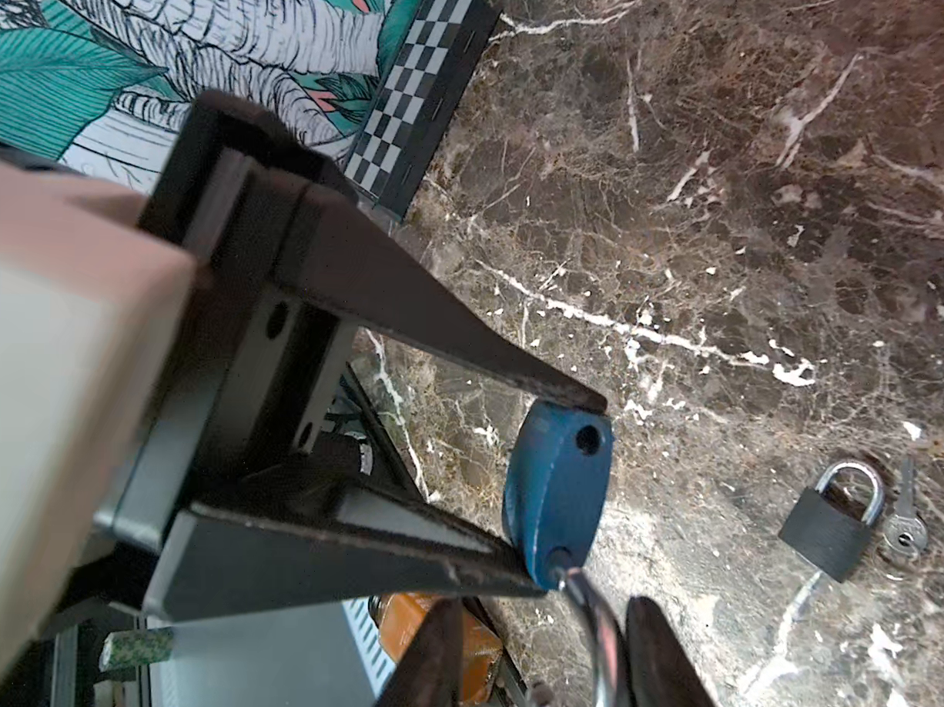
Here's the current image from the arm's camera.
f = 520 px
The blue padlock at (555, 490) stays put; if you carried the small key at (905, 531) there, would you move it right or left across the image?
left
From where the camera sits, is the small key closer or farther than the blue padlock?
farther
